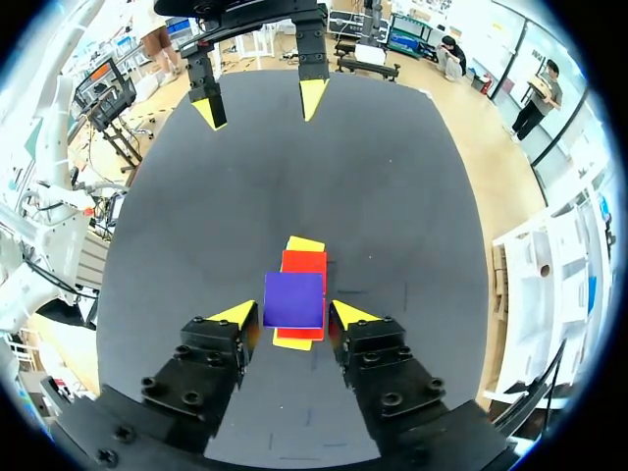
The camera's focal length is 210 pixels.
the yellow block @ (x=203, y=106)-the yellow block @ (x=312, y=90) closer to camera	the yellow block @ (x=312, y=90)
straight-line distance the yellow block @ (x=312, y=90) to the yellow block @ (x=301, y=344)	19.9 cm
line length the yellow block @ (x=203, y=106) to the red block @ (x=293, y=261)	16.7 cm
